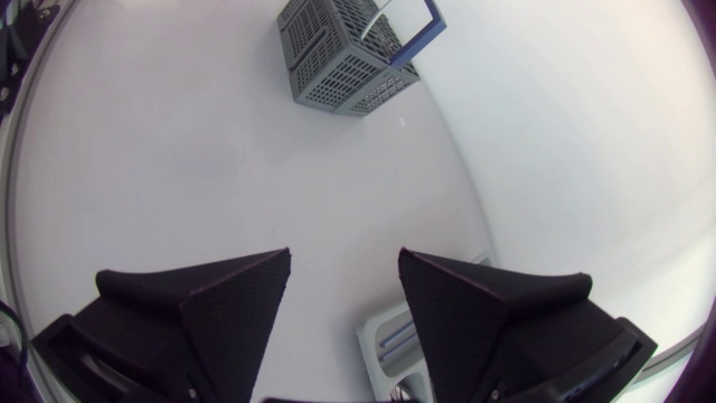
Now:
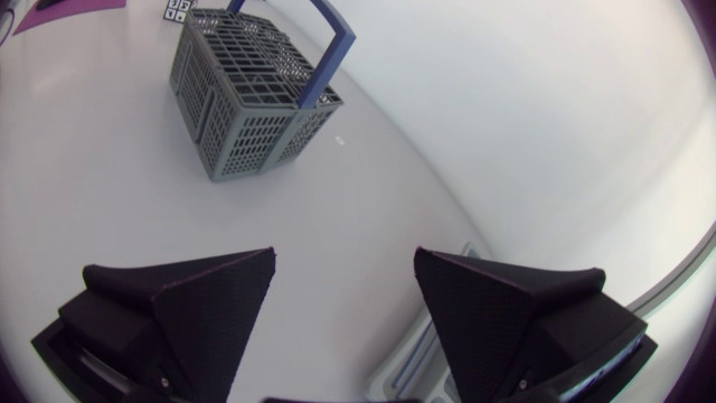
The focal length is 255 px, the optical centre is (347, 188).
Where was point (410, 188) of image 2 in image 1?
[449, 187]
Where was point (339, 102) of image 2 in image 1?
[418, 78]
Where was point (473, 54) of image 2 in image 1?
[537, 91]
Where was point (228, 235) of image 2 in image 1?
[294, 144]
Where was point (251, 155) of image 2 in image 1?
[336, 90]
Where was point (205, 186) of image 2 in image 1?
[288, 106]
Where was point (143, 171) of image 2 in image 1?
[240, 70]
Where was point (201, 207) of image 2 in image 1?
[280, 115]
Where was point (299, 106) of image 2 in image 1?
[390, 63]
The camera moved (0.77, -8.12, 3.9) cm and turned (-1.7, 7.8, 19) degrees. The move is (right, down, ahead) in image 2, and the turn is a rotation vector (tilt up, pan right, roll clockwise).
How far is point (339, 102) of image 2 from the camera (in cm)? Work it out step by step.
In image 1: (418, 78)
Lens distortion: too large to triangulate
Estimated depth ≈ 29.5 cm
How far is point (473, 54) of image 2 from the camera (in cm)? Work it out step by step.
In image 1: (537, 91)
Lens distortion: too large to triangulate
Estimated depth ≈ 51.8 cm
